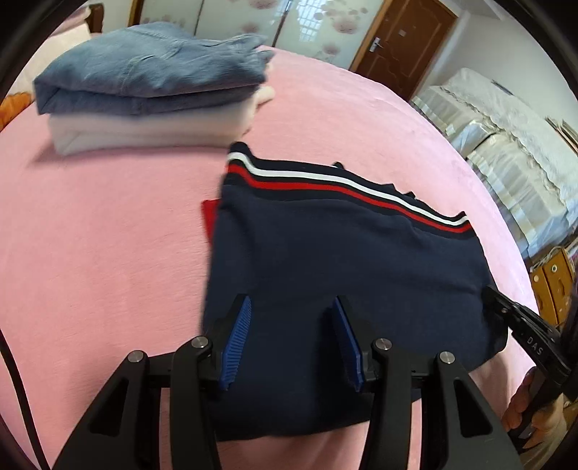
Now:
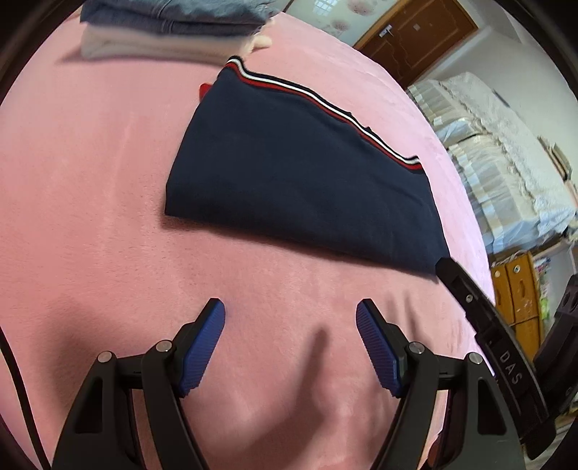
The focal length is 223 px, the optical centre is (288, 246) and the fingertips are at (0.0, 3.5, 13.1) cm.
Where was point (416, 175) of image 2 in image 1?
[468, 241]
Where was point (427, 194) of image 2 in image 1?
[481, 265]
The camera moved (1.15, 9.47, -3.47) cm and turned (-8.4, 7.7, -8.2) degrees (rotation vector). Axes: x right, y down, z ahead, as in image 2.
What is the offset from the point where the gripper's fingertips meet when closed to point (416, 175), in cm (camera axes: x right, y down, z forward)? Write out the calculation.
Match in image 1: (468, 241)
Lens distortion: too large to triangulate
Estimated depth: about 26.6 cm
Right of the camera: about 18.0 cm
Down from the camera: about -10.0 cm
From the fingertips = (right, down, depth) - fingertips = (18.0, -10.0, 26.6) - (0.0, 3.5, 13.1) = (18.0, -13.5, 13.5) cm
Would closing now pinch that exact spot? no
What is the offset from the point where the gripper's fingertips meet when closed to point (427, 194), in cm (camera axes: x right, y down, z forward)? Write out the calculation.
Match in image 1: (481, 265)
Lens distortion: too large to triangulate
Estimated depth: about 25.8 cm
Right of the camera: about 19.0 cm
Down from the camera: about -7.1 cm
From the fingertips = (right, down, depth) - fingertips = (19.0, -7.1, 25.8) - (0.0, 3.5, 13.1) = (19.0, -10.6, 12.7) cm
Would closing now pinch that exact spot? no
